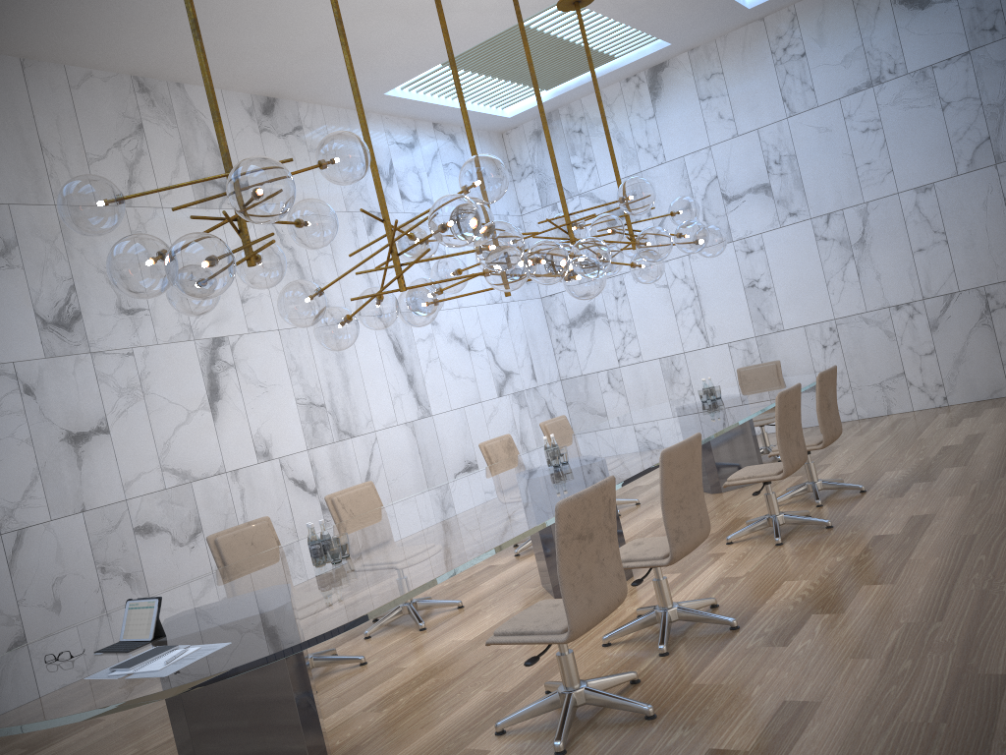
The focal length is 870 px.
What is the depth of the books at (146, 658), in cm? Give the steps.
Edge pixels: (109, 673), (170, 645)
Actual size ≈ 24.1 cm
Size in pixels = √((170 − 109)² + (673 − 645)²) = 67 px
Depth = focal length × actual size ÷ size in pixels = 870 × 24.1 ÷ 67 = 312.9 cm
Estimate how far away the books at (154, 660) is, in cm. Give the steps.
Edge pixels: (108, 674), (199, 647)
Actual size ≈ 33.5 cm
Size in pixels = √((199 − 108)² + (674 − 647)²) = 95 px
Depth = focal length × actual size ÷ size in pixels = 870 × 33.5 ÷ 95 = 306.8 cm
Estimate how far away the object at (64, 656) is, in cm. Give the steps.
Edge pixels: (44, 660), (84, 652)
Actual size ≈ 16.8 cm
Size in pixels = √((84 − 44)² + (660 − 652)²) = 41 px
Depth = focal length × actual size ÷ size in pixels = 870 × 16.8 ÷ 41 = 356.5 cm
